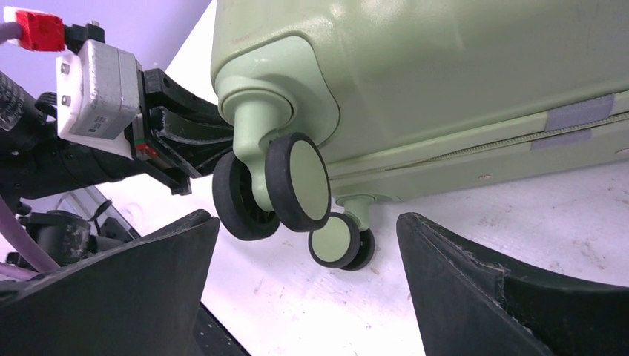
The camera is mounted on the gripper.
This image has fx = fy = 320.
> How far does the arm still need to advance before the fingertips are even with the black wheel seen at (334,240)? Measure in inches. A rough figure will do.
3 in
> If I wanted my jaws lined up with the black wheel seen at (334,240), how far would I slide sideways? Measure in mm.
26 mm right
